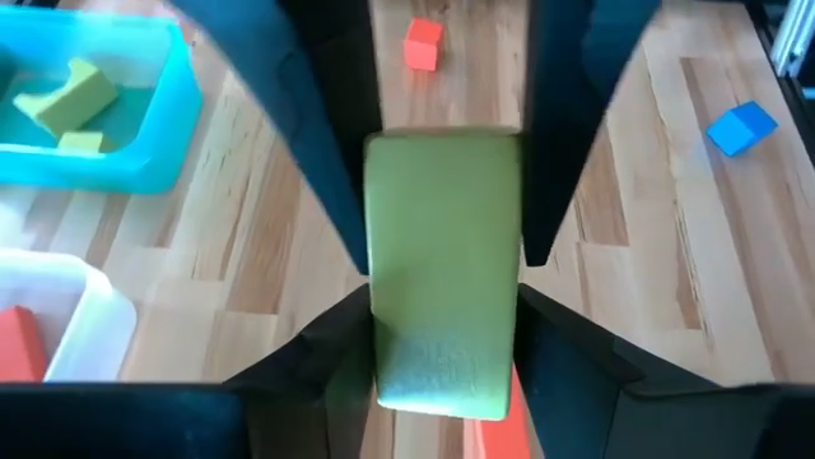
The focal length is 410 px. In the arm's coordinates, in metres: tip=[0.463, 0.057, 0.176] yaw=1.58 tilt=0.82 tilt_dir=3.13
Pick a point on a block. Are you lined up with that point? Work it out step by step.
Block: at (445, 267)
Spot straight below the gripper: (448, 305)
Error right in the picture ≈ -0.004 m
Error up in the picture ≈ -0.003 m
Picture right, in the arm's axes = (cos(yaw), sin(yaw)) = (cos(1.58), sin(1.58)) = (-0.009, 1.000)
Picture up, in the arm's axes = (-sin(yaw), cos(yaw)) = (-1.000, -0.009)
Move = error right × picture right + error up × picture up = -0.004 × (-0.009, 1.000) + (-0.003) × (-1.000, -0.009) = (0.003, -0.004) m
Target = tip + move = (0.463, 0.057) + (0.003, -0.004) = (0.466, 0.053) m
Length of the move = √(0.003² + (-0.004)²) = 0.005 m
Lined up (within 0.02 m)? 0.005 < 0.02, so yes
